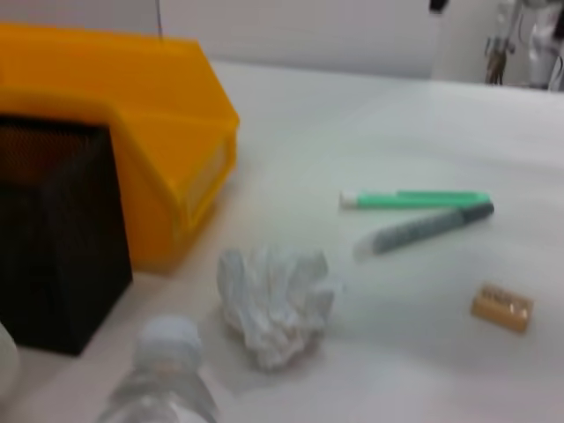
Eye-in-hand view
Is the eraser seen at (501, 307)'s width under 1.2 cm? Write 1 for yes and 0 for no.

0

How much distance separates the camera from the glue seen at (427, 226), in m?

0.411 m

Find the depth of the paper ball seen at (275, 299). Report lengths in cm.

29.7 cm

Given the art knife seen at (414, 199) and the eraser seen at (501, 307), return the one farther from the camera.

the art knife

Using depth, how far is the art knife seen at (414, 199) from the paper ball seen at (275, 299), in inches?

7.9 in

